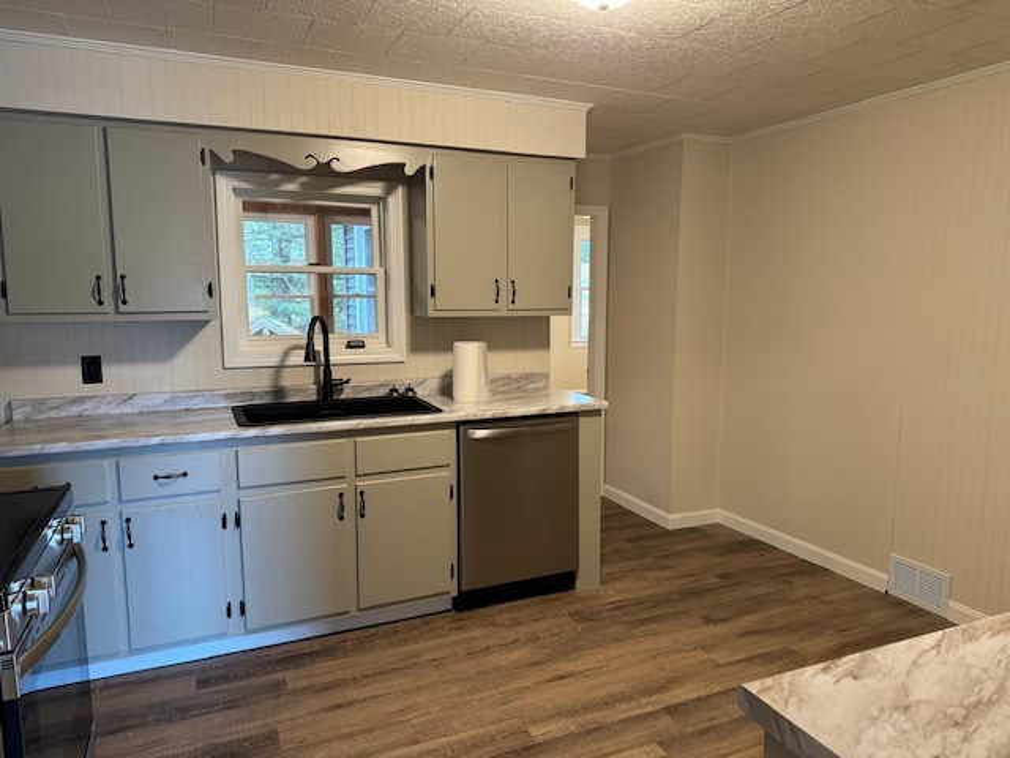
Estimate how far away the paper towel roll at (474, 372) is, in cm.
338.3
